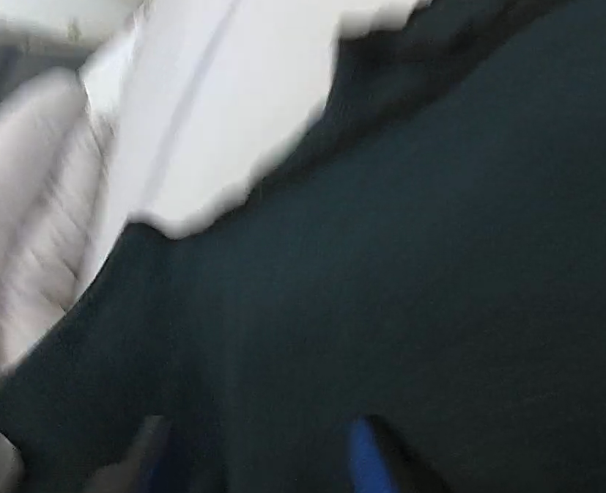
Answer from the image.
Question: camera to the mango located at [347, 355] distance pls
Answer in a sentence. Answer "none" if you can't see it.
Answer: none

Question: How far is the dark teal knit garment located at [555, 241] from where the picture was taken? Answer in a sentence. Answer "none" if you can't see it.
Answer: The depth is 10.4 cm.

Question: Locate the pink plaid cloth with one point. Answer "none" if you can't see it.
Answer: none

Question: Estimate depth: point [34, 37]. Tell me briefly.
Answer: Depth: 153.2 cm.

